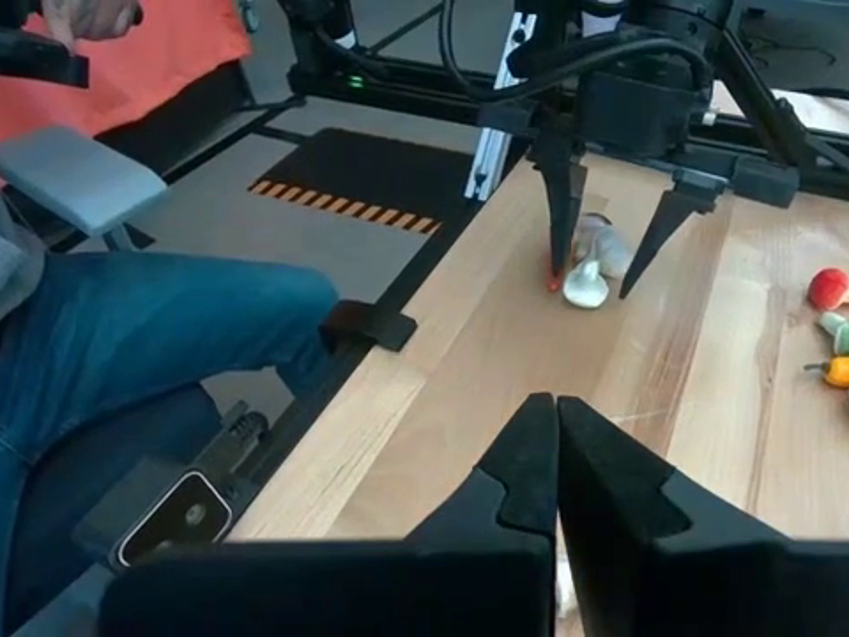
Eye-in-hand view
How far should the end effector advance along its axis to be level with the small red-capped mushroom? Spell it out.
Two hundred forty-seven millimetres.
For the next grasp on the small red-capped mushroom, shift left or shift right?
Right.
